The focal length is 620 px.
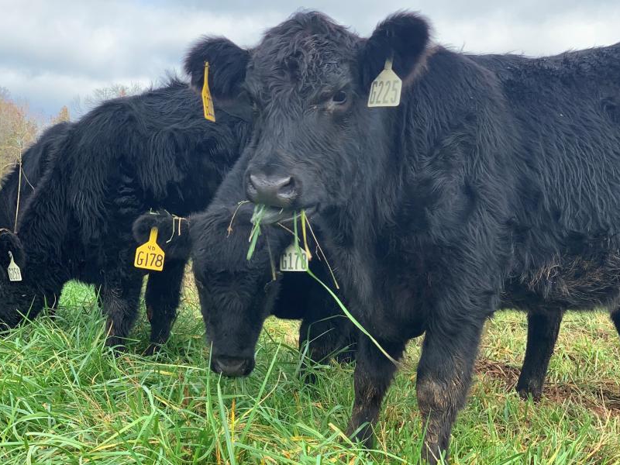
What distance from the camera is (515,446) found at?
3348 millimetres

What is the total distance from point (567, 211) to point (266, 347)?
97.7 inches

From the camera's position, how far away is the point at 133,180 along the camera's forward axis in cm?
545

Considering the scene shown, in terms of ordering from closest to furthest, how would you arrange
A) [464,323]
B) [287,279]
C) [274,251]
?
[464,323], [274,251], [287,279]

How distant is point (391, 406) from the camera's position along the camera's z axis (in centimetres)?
401

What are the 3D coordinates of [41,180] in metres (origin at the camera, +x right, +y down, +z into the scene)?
(-2.46, -0.48, 5.63)

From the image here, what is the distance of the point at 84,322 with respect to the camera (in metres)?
5.20

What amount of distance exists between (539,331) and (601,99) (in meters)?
1.95

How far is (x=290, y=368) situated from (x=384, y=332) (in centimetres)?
114

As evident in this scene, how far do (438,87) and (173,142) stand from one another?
2.76m

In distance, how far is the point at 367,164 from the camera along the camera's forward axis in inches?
131

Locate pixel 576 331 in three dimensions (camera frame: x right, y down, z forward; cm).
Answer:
(288, 107, 667)

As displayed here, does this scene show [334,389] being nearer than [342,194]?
No

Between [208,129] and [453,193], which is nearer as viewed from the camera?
[453,193]

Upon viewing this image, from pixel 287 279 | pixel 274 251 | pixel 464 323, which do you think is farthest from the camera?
pixel 287 279

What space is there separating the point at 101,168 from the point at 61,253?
87 centimetres

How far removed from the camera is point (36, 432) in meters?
2.90

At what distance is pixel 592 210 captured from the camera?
3.66 meters

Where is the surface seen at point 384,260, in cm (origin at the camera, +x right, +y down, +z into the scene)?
(41, 16, 338)

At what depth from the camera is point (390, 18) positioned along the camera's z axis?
3240 mm

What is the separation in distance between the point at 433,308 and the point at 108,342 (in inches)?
124

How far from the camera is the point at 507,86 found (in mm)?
3802

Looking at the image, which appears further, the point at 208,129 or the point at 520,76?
the point at 208,129
